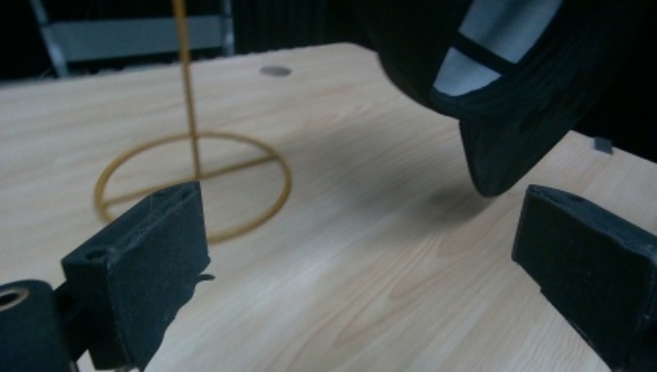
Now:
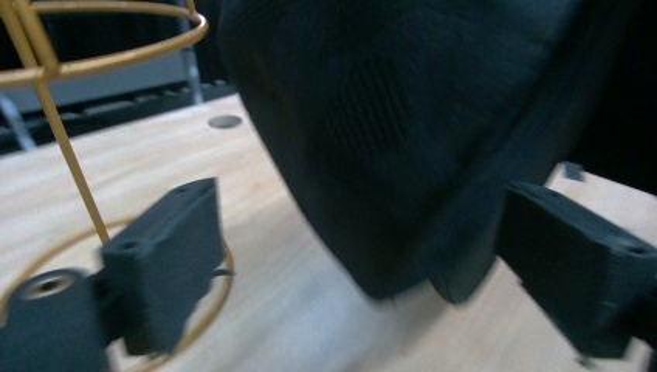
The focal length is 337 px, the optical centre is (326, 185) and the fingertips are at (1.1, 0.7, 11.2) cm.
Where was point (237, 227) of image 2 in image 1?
[291, 151]
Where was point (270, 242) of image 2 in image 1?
[322, 165]
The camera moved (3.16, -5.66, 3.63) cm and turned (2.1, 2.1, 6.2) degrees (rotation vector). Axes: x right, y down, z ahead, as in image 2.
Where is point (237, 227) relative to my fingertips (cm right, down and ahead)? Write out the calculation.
Match in image 1: (291, 151)
Lens distortion: small
Without the rotation = (291, 151) rotated by (-2.1, -2.1, -6.2) degrees = (276, 168)
Parallax in y = 168 − 227 = -59 px
Pixels from centre = 168 − 185 = -17 px
Depth = (focal length × move down − pixels from centre × move ahead) ÷ parallax = (337 × (-5.66) − (-17) × 3.63) ÷ (-59) = (-1907.42 − (-61.71)) ÷ (-59) = -1845.71 ÷ (-59) = 31.3 cm
Right of the camera = (x − centre x) × depth ÷ focal length = (237 − 326) × 31.3 ÷ 337 = -8.3 cm
Down from the camera = (y − centre y) × depth ÷ focal length = (227 − 185) × 31.3 ÷ 337 = 3.9 cm
Offset = (right, down, depth) − fingertips = (-8.3, 3.9, 31.3) − (1.1, 0.7, 11.2) = (-9.4, 3.2, 20.1) cm
Would closing now pinch that exact spot? no
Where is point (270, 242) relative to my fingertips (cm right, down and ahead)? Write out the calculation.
Match in image 1: (322, 165)
Lens distortion: small
Without the rotation = (322, 165) rotated by (-2.1, -2.1, -6.2) degrees = (308, 179)
Parallax in y = 179 − 242 = -63 px
Pixels from centre = 179 − 185 = -6 px
Depth = (focal length × move down − pixels from centre × move ahead) ÷ parallax = (337 × (-5.66) − (-6) × 3.63) ÷ (-63) = (-1907.42 − (-21.78)) ÷ (-63) = -1885.64 ÷ (-63) = 29.9 cm
Right of the camera = (x − centre x) × depth ÷ focal length = (270 − 326) × 29.9 ÷ 337 = -5.0 cm
Down from the camera = (y − centre y) × depth ÷ focal length = (242 − 185) × 29.9 ÷ 337 = 5.1 cm
Offset = (right, down, depth) − fingertips = (-5.0, 5.1, 29.9) − (1.1, 0.7, 11.2) = (-6.1, 4.4, 18.7) cm
Would closing now pinch that exact spot? no
